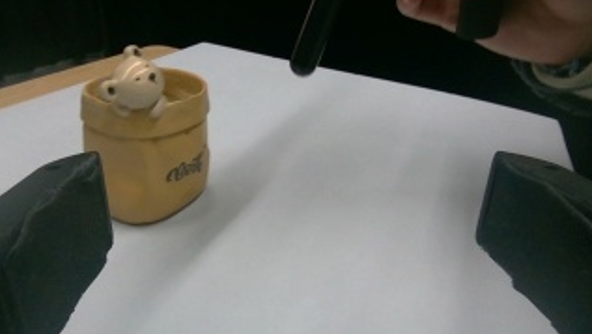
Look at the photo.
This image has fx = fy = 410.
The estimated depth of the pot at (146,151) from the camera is 23 cm.
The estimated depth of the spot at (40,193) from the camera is 7 cm.
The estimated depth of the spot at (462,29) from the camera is 26 cm.
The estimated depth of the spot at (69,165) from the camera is 8 cm.
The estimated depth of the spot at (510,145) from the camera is 43 cm.
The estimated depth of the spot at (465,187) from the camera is 35 cm.
